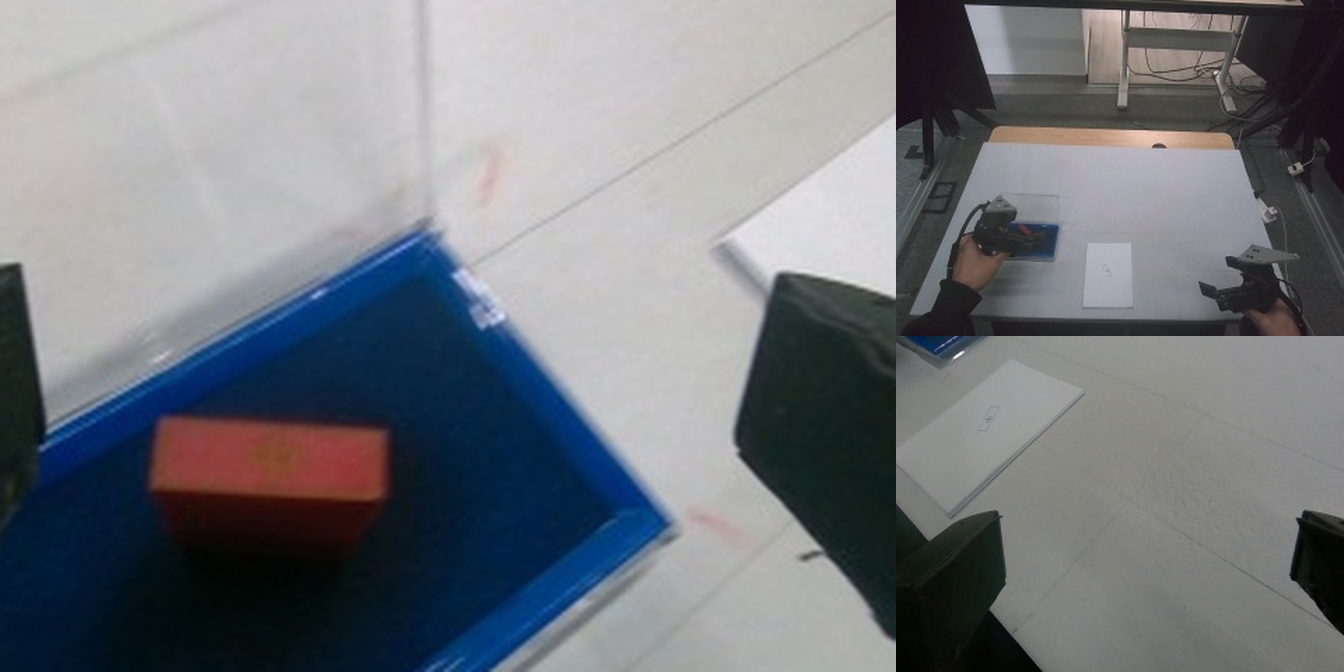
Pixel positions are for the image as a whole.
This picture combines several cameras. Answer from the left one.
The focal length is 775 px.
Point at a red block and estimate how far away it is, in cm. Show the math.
Location: (271, 481)
Edge pixels: (149, 481), (384, 492)
Apparent size = √((384 - 149)² + (492 - 481)²) = 235 px
True size ≈ 3.4 cm
Depth = focal length × true size / apparent size = 775 × 3.4 / 235 = 11.2 cm
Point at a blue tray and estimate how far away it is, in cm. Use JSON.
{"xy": [511, 630], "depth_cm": 14.1}
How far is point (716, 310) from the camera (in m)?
0.19
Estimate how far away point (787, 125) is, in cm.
22.3
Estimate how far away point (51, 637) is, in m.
0.13
